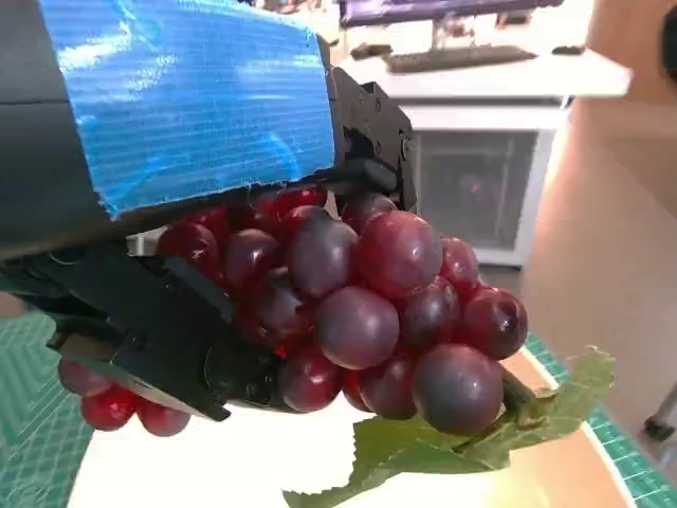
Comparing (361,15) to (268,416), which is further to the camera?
(361,15)

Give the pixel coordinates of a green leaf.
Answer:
(444, 450)

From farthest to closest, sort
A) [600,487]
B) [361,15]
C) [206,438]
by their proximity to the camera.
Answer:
1. [361,15]
2. [206,438]
3. [600,487]

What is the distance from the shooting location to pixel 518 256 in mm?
1566

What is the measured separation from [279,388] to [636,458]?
22.3cm

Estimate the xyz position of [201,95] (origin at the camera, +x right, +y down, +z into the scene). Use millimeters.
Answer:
(-20, -24, 62)

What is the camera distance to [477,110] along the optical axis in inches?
43.17

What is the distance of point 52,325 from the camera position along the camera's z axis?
35.4cm

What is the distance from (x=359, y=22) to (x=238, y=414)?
1137mm

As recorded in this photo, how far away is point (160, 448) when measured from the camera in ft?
0.740

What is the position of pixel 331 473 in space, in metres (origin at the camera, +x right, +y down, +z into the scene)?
(-0.003, 0.121, 0.231)

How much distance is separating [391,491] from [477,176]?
1.409m

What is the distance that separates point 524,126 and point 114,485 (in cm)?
117.4

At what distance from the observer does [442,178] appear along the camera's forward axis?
151.8 centimetres

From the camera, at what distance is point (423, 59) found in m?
1.157

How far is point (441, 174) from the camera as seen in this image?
1512 mm

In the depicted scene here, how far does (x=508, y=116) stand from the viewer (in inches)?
42.93

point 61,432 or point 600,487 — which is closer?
point 600,487
